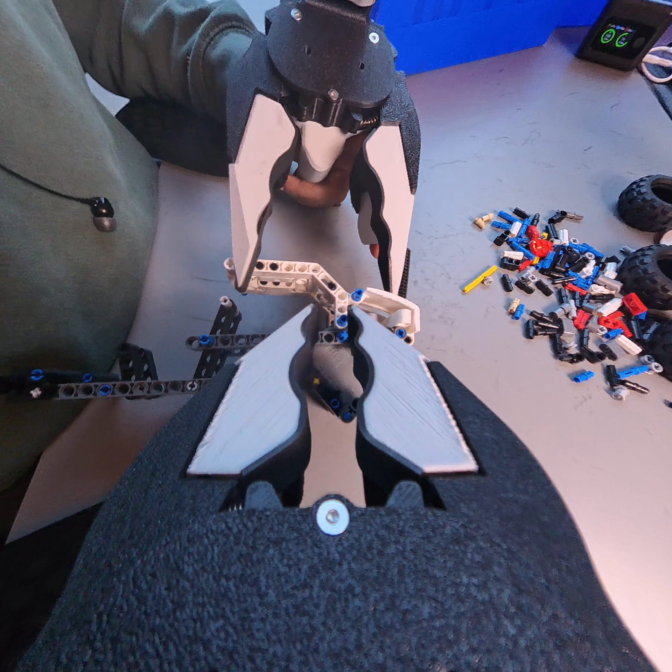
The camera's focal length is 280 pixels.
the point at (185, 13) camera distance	23.0 centimeters
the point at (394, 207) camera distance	16.7 centimeters
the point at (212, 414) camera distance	7.6 centimeters
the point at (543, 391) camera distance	20.9 centimeters
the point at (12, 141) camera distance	15.9 centimeters
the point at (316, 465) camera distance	18.7 centimeters
